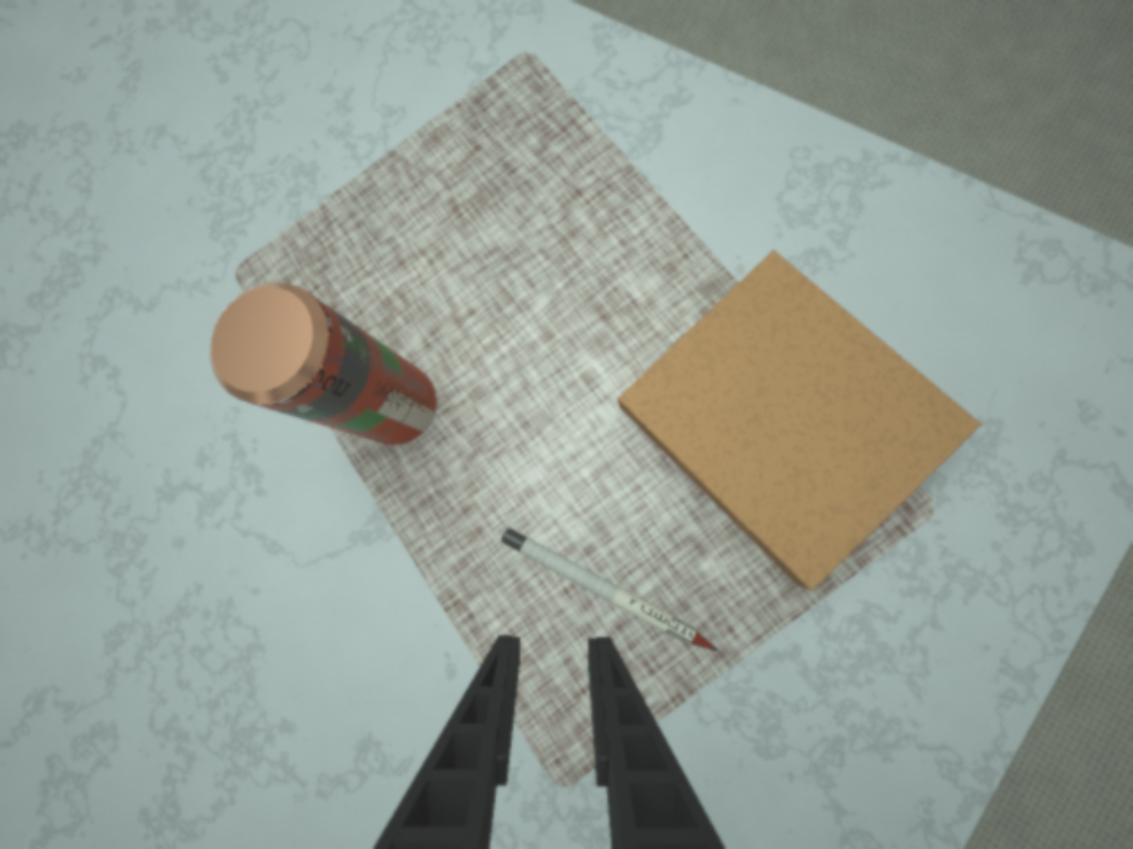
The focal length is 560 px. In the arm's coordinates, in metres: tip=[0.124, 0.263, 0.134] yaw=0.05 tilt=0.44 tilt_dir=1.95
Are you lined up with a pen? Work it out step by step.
Pen: at (606, 589)
Spot straight below the gripper: (607, 572)
Gap right in the image ≈ 0.001 m
Gap up in the image ≈ -0.008 m
Image right, in the arm's axes = (cos(yaw), sin(yaw)) = (cos(0.05), sin(0.05)) = (0.999, 0.050)
Image up, in the arm's axes = (-sin(yaw), cos(yaw)) = (-0.050, 0.999)
Move = gap right · image right + gap up · image up = 0.001 · (0.999, 0.050) + (-0.008) · (-0.050, 0.999) = (0.001, -0.008) m
Target = tip + move = (0.124, 0.263) + (0.001, -0.008) = (0.125, 0.255) m
Length of the move = √(0.001² + (-0.008)²) = 0.008 m
Lined up (within 0.02 m)? 0.008 < 0.02, so yes
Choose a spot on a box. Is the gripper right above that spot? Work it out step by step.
Box: at (795, 420)
Spot straight below the gripper: (607, 572)
Gap right in the image ≈ 0.102 m
Gap up in the image ≈ 0.084 m
Image right, in the arm's axes = (cos(yaw), sin(yaw)) = (cos(0.05), sin(0.05)) = (0.999, 0.050)
Image up, in the arm's axes = (-sin(yaw), cos(yaw)) = (-0.050, 0.999)
Move = gap right · image right + gap up · image up = 0.102 · (0.999, 0.050) + 0.084 · (-0.050, 0.999) = (0.098, 0.089) m
Target = tip + move = (0.124, 0.263) + (0.098, 0.089) = (0.222, 0.352) m
Length of the move = √(0.098² + 0.089²) = 0.132 m
Lined up (within 0.02 m)? 0.132 ≥ 0.02, so no
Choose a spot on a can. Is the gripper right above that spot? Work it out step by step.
Can: at (317, 367)
Spot straight below the gripper: (607, 572)
Gap right in the image ≈ -0.110 m
Gap up in the image ≈ 0.090 m
Image right, in the arm's axes = (cos(yaw), sin(yaw)) = (cos(0.05), sin(0.05)) = (0.999, 0.050)
Image up, in the arm's axes = (-sin(yaw), cos(yaw)) = (-0.050, 0.999)
Move = gap right · image right + gap up · image up = -0.110 · (0.999, 0.050) + 0.090 · (-0.050, 0.999) = (-0.114, 0.084) m
Target = tip + move = (0.124, 0.263) + (-0.114, 0.084) = (0.010, 0.347) m
Length of the move = √((-0.114)² + 0.084²) = 0.142 m
Lined up (within 0.02 m)? 0.142 ≥ 0.02, so no
